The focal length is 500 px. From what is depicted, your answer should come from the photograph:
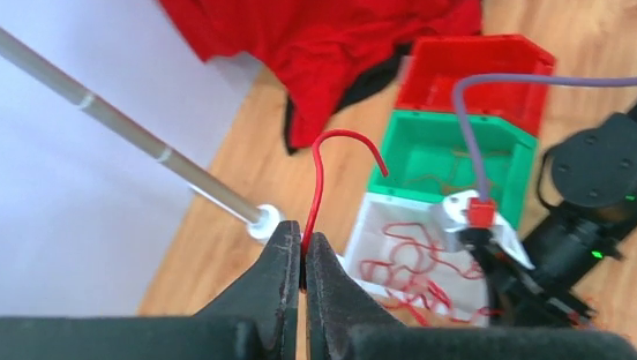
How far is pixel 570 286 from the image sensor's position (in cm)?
41.0

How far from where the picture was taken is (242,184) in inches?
33.35

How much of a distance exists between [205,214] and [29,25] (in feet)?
1.29

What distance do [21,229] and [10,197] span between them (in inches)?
1.86

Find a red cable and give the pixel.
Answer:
[316, 195]

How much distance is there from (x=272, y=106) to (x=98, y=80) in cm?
30.2

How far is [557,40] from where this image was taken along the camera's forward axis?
694mm

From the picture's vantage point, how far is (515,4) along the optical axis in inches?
29.50

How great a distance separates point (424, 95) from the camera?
729mm

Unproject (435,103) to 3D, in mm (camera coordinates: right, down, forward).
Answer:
(172, -114, 740)

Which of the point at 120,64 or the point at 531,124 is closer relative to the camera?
the point at 531,124

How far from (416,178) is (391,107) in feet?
0.43

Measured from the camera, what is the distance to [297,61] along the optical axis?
2.730 ft

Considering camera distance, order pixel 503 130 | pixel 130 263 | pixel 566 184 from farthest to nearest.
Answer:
pixel 130 263 > pixel 503 130 > pixel 566 184

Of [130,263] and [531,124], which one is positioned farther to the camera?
[130,263]

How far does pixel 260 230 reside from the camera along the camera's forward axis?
75.3 centimetres

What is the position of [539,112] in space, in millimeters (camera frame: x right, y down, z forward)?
(278, -85, 632)

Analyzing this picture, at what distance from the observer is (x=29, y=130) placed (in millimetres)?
634
